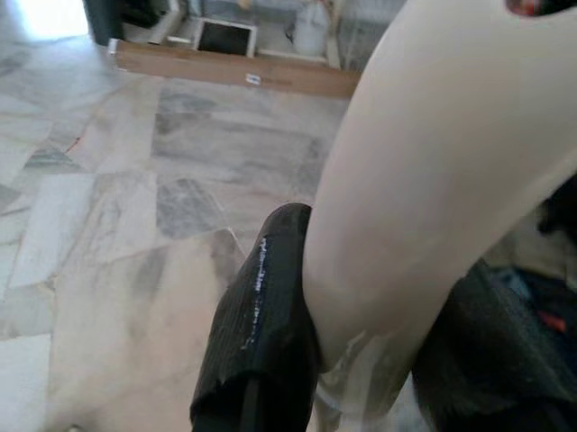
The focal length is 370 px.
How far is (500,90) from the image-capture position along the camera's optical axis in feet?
0.19

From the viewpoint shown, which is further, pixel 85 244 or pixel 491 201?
pixel 85 244

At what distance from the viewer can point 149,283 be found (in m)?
0.84

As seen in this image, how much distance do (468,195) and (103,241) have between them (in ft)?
3.18

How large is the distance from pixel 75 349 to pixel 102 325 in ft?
0.21

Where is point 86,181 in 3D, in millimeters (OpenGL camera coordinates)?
(-565, 84, -1016)

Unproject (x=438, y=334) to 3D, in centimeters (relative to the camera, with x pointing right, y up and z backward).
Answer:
(2.5, -2.1, -6.1)

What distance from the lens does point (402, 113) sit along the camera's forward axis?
0.06 meters

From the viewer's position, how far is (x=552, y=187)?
6.9 cm

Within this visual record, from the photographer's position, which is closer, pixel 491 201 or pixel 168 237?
pixel 491 201

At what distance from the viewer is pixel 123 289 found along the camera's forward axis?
828 mm

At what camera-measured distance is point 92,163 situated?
1.06 metres

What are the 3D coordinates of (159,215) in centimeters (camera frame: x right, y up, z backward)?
(-34.4, -1.1, -97.0)

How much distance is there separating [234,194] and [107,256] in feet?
1.20

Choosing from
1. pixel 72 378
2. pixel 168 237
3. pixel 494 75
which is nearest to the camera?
pixel 494 75

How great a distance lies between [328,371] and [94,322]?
0.85 metres

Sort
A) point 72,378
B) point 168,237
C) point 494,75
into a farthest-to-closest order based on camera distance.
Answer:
point 168,237 → point 72,378 → point 494,75

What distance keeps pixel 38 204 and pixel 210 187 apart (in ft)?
1.45

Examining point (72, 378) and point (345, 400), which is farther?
point (72, 378)

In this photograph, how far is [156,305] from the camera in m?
0.81

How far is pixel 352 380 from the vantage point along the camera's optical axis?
0.07 m

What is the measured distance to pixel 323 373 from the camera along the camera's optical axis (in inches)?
2.64
